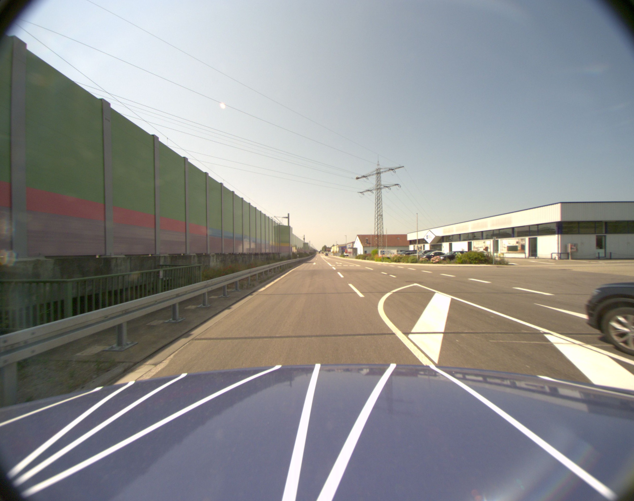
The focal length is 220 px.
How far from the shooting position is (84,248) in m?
6.02

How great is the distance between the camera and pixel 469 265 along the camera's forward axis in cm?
2268

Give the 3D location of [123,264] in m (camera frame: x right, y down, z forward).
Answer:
(-6.00, 0.35, 6.87)

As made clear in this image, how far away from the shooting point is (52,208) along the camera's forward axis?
531cm

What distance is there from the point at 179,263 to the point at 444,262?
84.2 ft

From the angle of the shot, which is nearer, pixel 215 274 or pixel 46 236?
pixel 46 236

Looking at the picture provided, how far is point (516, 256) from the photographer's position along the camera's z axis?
30077mm

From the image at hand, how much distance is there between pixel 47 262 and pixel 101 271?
1.05 metres

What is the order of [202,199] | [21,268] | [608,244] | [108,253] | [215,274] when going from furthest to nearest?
[608,244]
[202,199]
[215,274]
[108,253]
[21,268]

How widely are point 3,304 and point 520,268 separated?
26.9 m

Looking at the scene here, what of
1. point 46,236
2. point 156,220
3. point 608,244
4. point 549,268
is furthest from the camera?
point 608,244

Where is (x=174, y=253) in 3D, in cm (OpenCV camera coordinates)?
(-630, 1, 973)

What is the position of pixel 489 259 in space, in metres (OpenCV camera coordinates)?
(18.13, 0.65, 23.58)

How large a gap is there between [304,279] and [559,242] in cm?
3146

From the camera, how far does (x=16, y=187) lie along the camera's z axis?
183 inches

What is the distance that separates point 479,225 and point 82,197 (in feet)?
153

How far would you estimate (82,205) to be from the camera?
598 cm

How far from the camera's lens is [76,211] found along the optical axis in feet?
19.2

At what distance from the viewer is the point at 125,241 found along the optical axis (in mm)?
7289

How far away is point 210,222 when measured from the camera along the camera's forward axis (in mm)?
13005

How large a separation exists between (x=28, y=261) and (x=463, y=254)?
30.2m

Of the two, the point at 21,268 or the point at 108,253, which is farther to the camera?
the point at 108,253

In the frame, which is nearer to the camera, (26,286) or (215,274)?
(26,286)
